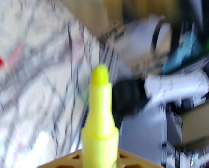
Work out how far pixel (144, 40) is from pixel (145, 42). Answer in mm.
Around 8 millimeters.
Checking: how far is pixel (51, 76) from my camera right now in mm?
About 337 millimeters.
If you measured from the camera, would pixel (144, 40) or pixel (68, 65) be closer?
Pixel (68, 65) is closer to the camera.
i need the depth for pixel (12, 62)
Answer in mm.
The depth is 268 millimeters.
